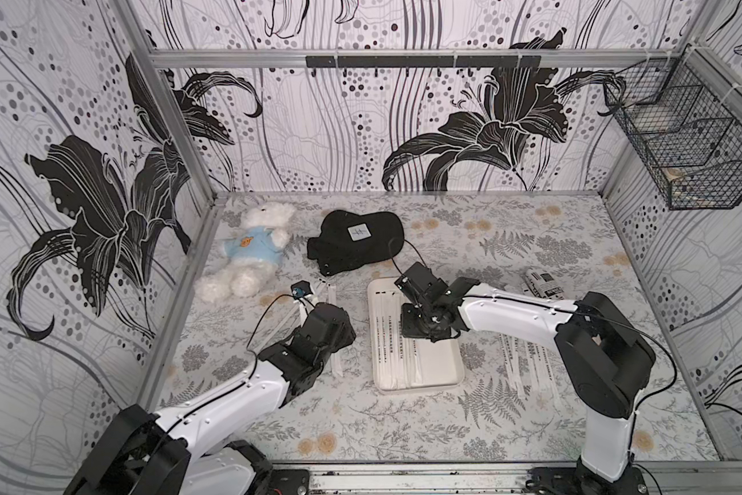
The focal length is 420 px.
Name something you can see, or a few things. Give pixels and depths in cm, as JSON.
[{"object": "white teddy bear blue shirt", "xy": [251, 264], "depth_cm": 100.2}, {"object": "black wire basket", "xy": [689, 130], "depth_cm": 90.6}, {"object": "black cap", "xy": [346, 240], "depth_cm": 108.7}]
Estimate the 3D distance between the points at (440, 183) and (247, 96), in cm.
58.5
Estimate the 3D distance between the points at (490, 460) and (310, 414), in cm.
36.1
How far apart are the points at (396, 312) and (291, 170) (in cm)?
53.0
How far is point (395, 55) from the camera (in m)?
0.955
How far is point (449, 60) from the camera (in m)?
0.926
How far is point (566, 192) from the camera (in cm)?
127.1
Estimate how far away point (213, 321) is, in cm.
98.4
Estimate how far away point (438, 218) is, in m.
1.187
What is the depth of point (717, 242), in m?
0.874
